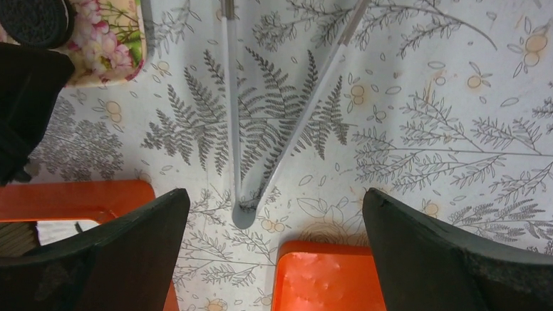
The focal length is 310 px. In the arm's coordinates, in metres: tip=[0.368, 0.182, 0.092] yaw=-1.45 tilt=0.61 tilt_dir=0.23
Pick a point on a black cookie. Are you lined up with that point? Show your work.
Black cookie: at (34, 11)
Where the gripper would land if lowered straight down: (284, 152)
Error right in the picture ≈ -0.160 m
Error up in the picture ≈ 0.098 m
Picture right, in the arm's axes = (cos(yaw), sin(yaw)) = (cos(-1.45), sin(-1.45)) = (0.121, -0.993)
Picture up, in the arm's axes = (-sin(yaw), cos(yaw)) = (0.993, 0.121)
Move = error right × picture right + error up × picture up = -0.160 × (0.121, -0.993) + 0.098 × (0.993, 0.121) = (0.078, 0.171) m
Target = tip + move = (0.368, 0.182) + (0.078, 0.171) = (0.446, 0.353) m
Length of the move = √(0.078² + 0.171²) = 0.188 m
Lined up (within 0.02 m)? 0.188 ≥ 0.02, so no
